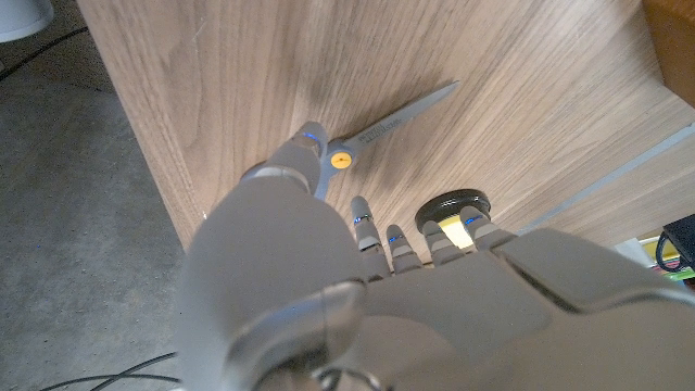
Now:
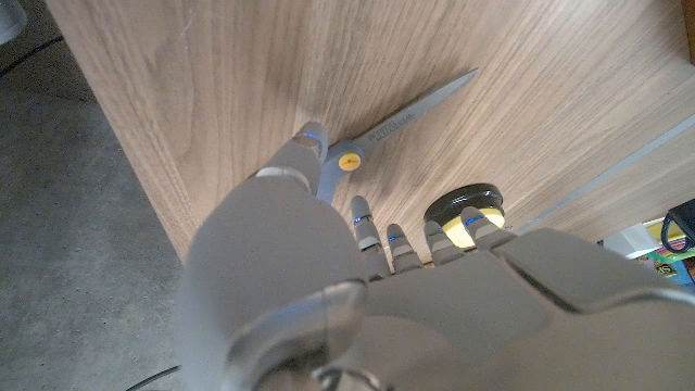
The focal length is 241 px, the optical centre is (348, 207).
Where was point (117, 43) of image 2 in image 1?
[137, 44]
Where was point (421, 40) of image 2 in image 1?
[407, 53]
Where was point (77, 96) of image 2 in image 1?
[94, 85]
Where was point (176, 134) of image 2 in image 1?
[184, 126]
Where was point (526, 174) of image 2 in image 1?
[513, 182]
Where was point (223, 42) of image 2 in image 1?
[229, 47]
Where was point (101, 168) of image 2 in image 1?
[112, 156]
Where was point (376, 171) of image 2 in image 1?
[368, 170]
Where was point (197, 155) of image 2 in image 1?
[202, 147]
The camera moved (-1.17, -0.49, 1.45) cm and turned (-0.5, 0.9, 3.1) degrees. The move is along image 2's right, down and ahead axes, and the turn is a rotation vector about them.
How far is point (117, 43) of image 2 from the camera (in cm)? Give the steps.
In image 1: (137, 44)
Lens distortion: small, but non-square pixels can throw off triangulation
Estimated depth ≈ 11.6 cm
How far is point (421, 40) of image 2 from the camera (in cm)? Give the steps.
In image 1: (407, 53)
Lens distortion: small, but non-square pixels can throw off triangulation
Estimated depth ≈ 13.5 cm
